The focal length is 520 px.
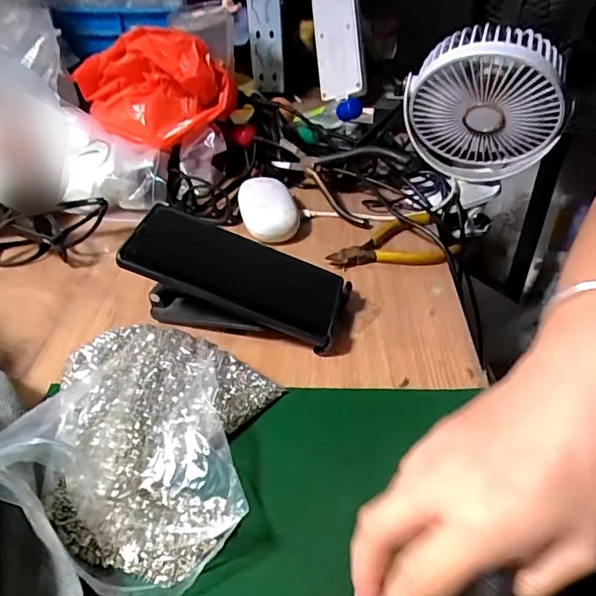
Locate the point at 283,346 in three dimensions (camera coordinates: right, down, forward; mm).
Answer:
(-11, 37, 395)

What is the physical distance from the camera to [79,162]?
1.737ft

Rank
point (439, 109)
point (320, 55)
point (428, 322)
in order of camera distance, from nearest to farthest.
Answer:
point (428, 322)
point (439, 109)
point (320, 55)

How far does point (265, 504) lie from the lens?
297mm

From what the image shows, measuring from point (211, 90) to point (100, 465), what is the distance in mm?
409

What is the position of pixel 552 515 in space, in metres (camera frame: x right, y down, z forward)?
(0.092, 0.078, 0.186)

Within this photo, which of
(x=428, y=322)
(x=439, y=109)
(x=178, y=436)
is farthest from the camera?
(x=439, y=109)

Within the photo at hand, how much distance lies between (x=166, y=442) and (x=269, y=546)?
8.4 cm

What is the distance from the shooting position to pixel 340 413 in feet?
1.141

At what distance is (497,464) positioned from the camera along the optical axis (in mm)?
194

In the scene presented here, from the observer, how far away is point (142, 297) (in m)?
0.431

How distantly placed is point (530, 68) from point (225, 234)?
307mm

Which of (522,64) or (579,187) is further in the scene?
(579,187)

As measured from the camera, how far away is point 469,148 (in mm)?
570

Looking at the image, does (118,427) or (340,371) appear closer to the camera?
(118,427)

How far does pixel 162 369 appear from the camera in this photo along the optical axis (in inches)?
13.26

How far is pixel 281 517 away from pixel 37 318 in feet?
0.907

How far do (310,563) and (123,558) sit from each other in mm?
99

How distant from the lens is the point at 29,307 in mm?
446

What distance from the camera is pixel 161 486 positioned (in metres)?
0.290

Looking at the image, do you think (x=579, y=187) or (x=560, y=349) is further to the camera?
(x=579, y=187)

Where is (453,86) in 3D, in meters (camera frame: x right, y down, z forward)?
(0.150, -0.203, 0.497)

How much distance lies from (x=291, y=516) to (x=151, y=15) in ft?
2.573
